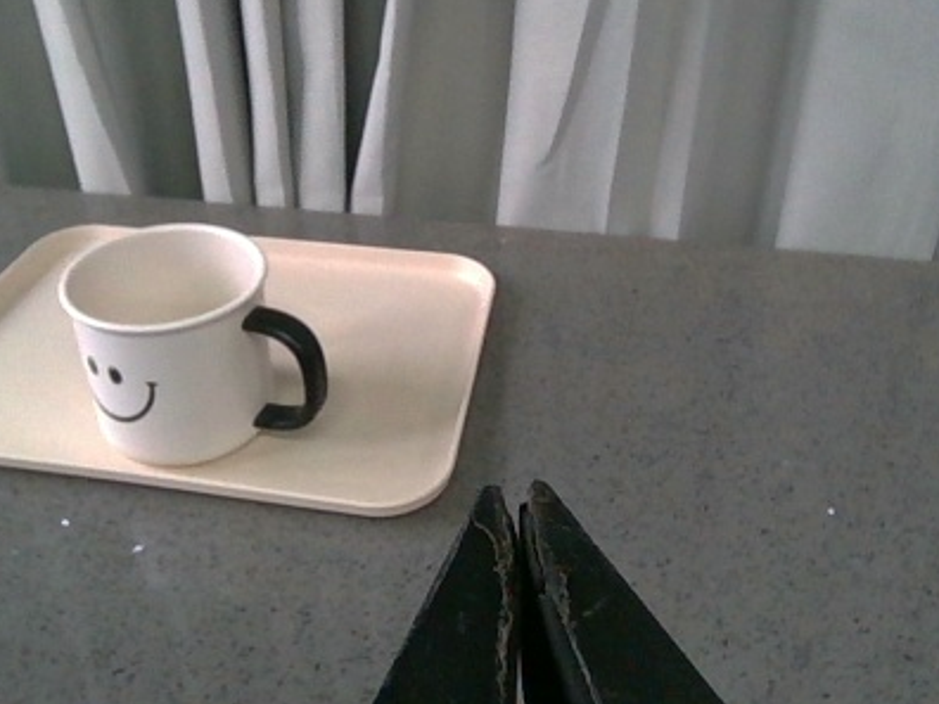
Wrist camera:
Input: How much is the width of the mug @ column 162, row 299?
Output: 9.0 centimetres.
